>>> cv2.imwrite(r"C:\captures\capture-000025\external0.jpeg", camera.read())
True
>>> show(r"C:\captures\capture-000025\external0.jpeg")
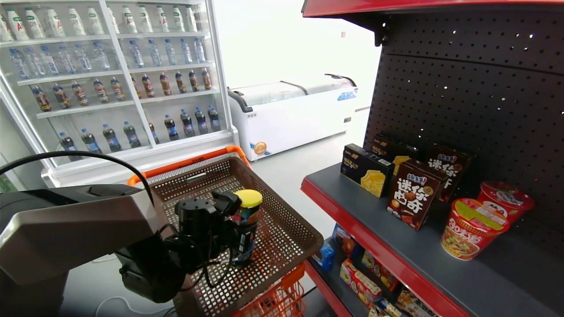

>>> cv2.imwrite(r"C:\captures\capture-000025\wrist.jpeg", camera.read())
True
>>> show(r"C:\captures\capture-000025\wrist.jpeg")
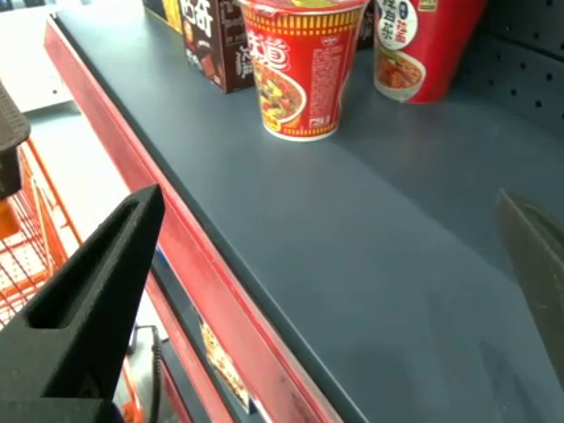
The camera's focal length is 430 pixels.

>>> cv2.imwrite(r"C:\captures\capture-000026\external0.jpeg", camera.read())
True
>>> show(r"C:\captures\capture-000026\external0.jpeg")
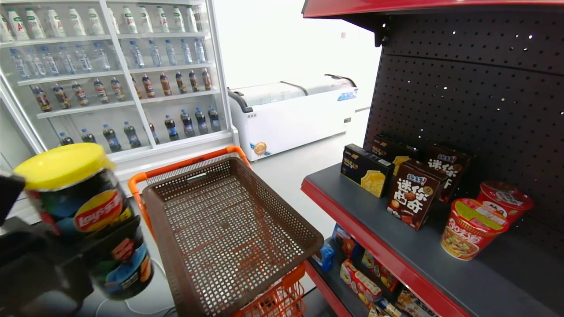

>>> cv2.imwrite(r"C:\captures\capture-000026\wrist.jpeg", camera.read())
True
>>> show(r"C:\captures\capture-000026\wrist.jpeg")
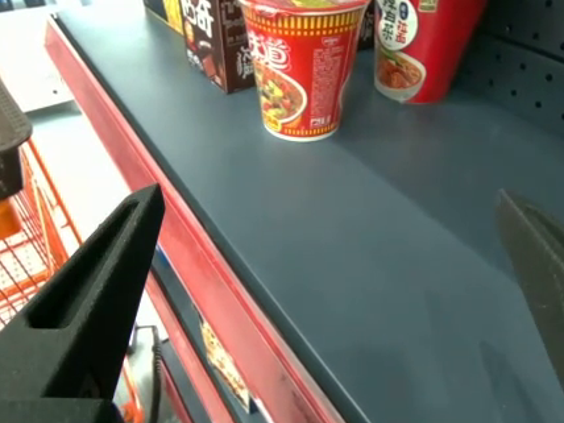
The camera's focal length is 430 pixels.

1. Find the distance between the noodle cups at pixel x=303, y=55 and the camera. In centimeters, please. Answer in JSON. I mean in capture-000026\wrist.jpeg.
{"answer_cm": 28.2}
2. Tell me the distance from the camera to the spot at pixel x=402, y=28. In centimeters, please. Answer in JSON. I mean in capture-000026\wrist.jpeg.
{"answer_cm": 34.3}
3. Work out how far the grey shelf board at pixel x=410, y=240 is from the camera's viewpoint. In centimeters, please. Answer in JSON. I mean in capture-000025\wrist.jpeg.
{"answer_cm": 25.0}
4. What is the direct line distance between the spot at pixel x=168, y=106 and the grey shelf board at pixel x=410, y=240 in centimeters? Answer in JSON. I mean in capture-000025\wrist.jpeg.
{"answer_cm": 23.2}
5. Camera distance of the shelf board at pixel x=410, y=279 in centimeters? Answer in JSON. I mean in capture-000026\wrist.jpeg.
{"answer_cm": 22.9}
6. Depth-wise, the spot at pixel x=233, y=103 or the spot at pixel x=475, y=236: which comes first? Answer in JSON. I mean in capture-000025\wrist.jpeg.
{"answer": "spot at pixel x=475, y=236"}
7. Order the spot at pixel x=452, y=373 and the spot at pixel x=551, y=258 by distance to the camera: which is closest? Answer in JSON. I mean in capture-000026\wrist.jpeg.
{"answer": "spot at pixel x=551, y=258"}
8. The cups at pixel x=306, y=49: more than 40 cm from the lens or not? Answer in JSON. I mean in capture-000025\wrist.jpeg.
{"answer": false}
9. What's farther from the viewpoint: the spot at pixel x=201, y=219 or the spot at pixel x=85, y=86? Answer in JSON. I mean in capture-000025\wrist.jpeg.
{"answer": "spot at pixel x=85, y=86"}
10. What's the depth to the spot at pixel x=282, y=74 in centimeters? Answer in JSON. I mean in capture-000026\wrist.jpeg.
{"answer_cm": 29.4}
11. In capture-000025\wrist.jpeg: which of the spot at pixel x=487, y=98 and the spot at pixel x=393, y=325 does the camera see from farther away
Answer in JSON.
{"answer": "spot at pixel x=487, y=98"}
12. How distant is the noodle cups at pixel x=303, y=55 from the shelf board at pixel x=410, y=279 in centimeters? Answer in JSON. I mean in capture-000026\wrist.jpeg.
{"answer_cm": 15.9}
